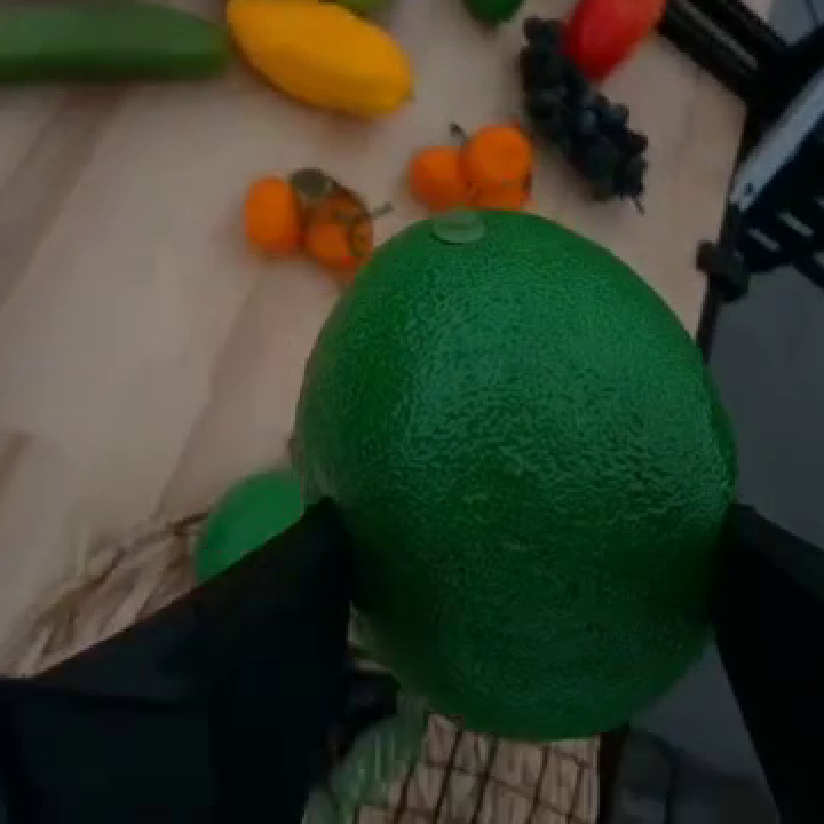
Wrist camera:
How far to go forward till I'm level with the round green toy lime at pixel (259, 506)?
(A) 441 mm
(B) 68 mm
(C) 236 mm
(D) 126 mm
C
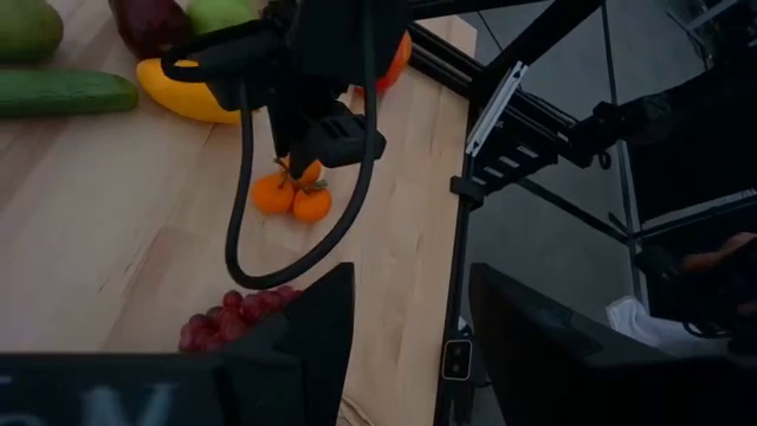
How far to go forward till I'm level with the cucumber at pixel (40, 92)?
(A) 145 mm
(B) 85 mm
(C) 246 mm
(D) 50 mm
C
